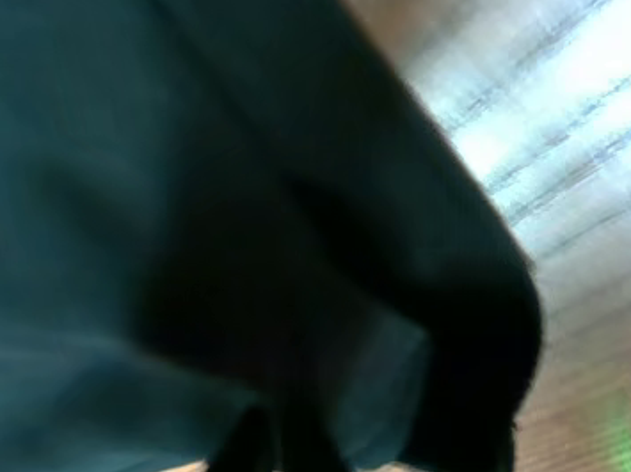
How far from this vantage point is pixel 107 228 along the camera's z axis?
0.351 ft

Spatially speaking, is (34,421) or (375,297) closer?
(375,297)

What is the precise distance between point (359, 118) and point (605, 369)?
2.94 inches

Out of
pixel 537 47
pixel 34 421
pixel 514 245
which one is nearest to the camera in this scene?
pixel 537 47

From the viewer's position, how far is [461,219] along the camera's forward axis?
0.10 meters

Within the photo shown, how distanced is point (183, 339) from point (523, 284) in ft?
0.23

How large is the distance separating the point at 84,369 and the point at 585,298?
0.354 ft

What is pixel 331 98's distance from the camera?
3.32 inches

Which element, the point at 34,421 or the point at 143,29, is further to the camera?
the point at 34,421

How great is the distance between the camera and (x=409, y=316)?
0.370 ft

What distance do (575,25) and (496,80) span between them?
11 millimetres

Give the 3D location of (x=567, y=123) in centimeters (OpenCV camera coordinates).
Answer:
(3.5, -1.6, 8.3)

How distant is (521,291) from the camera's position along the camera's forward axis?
0.11 metres

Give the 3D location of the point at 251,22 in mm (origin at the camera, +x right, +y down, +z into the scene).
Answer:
(-9, -29, 78)

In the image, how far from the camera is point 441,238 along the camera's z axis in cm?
9.9

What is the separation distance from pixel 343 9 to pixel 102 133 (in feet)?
0.14

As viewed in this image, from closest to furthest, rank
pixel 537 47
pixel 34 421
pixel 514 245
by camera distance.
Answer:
pixel 537 47 → pixel 514 245 → pixel 34 421

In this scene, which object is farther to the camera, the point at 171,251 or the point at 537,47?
the point at 171,251

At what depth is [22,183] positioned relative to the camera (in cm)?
10.1

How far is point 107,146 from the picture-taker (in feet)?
0.31

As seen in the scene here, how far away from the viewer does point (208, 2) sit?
7.6cm

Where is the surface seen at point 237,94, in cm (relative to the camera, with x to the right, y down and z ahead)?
(-1.2, -2.1, 8.6)

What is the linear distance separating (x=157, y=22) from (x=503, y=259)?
0.07 meters
